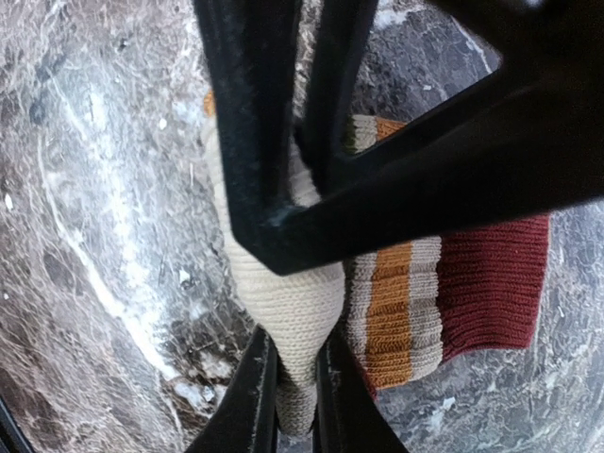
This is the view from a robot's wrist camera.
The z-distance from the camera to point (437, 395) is 11 centimetres.
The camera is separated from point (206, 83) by 9 centimetres.
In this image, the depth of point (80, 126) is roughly 9 centimetres.
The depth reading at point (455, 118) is 6 centimetres.
